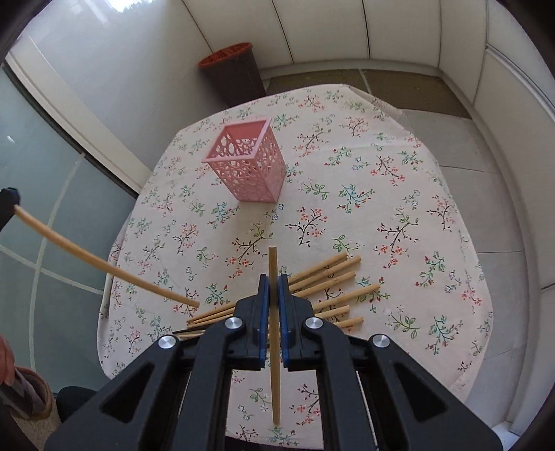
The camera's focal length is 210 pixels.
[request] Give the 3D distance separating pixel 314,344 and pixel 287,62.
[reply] The straight-line distance between pixel 314,344 and pixel 287,62 is 1226 mm.
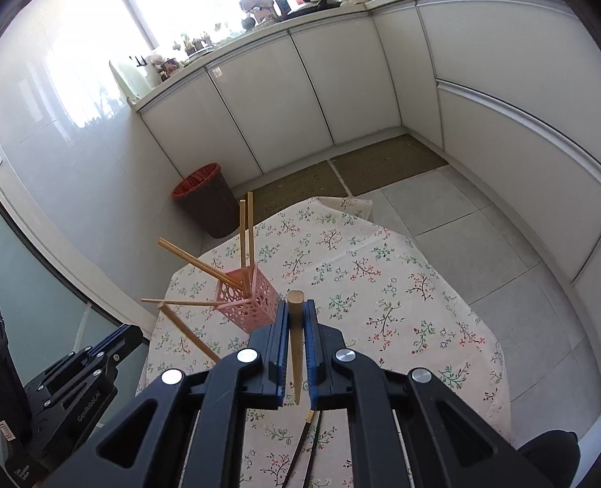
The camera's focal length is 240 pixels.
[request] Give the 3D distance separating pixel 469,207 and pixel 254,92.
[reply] The straight-line distance between pixel 469,207 and pixel 254,92 is 1013 mm.
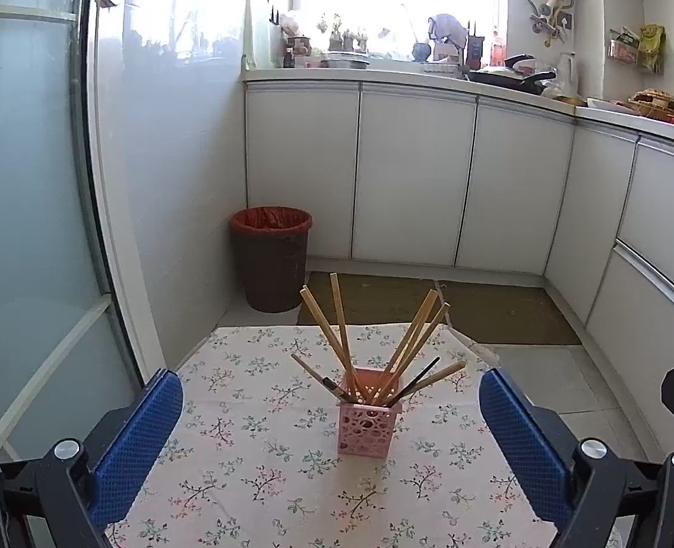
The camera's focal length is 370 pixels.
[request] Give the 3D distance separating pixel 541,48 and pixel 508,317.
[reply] The straight-line distance between pixel 541,48 and pixel 508,317 is 1349 mm.
